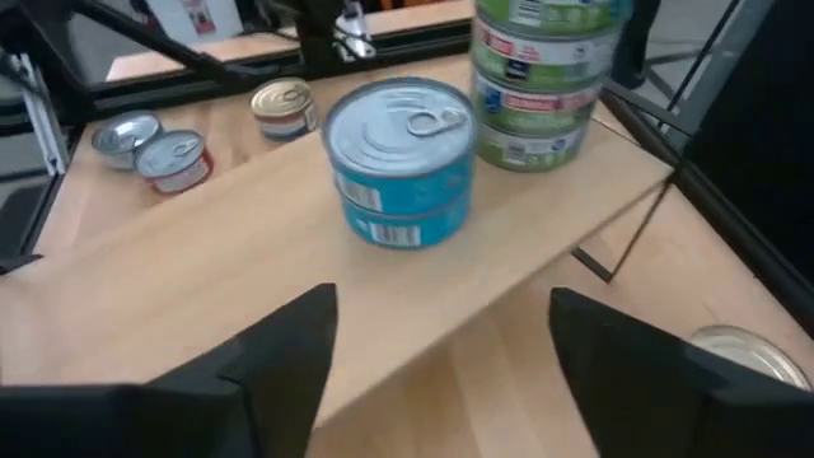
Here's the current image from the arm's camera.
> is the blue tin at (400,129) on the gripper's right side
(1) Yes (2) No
2
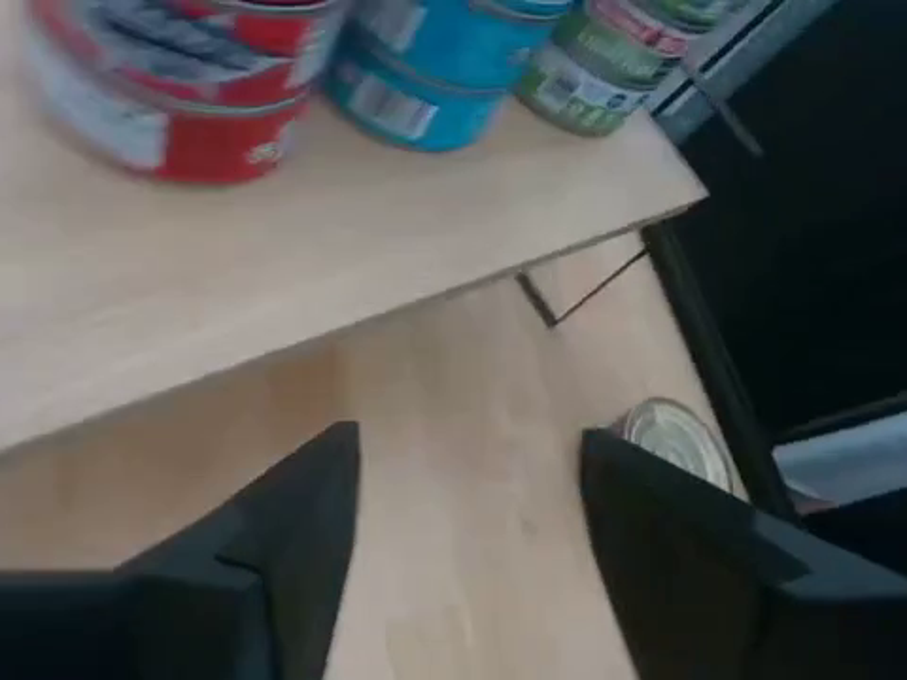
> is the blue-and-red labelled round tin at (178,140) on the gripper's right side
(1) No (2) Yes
1
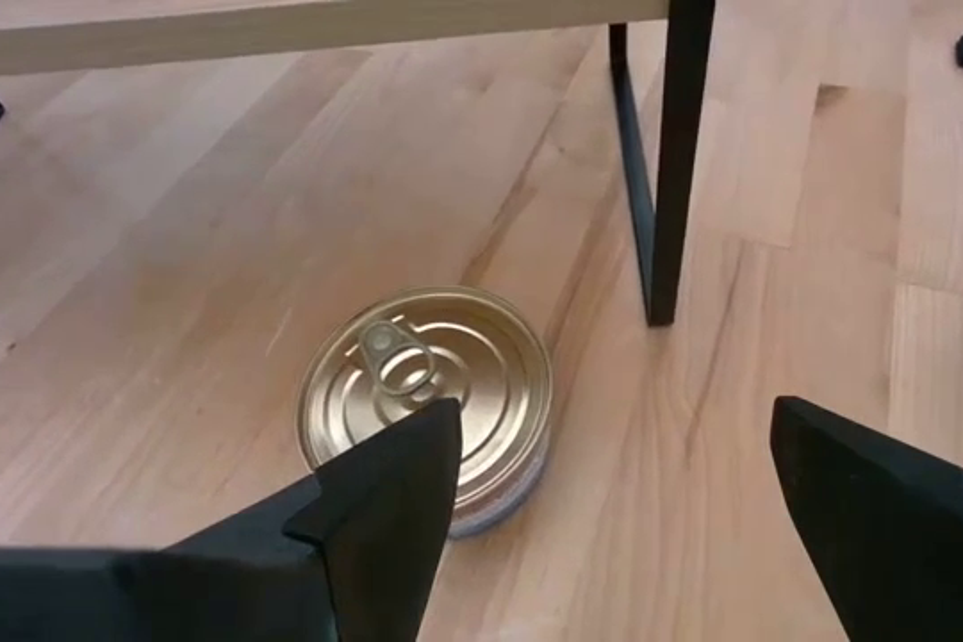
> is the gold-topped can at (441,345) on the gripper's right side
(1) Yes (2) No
2
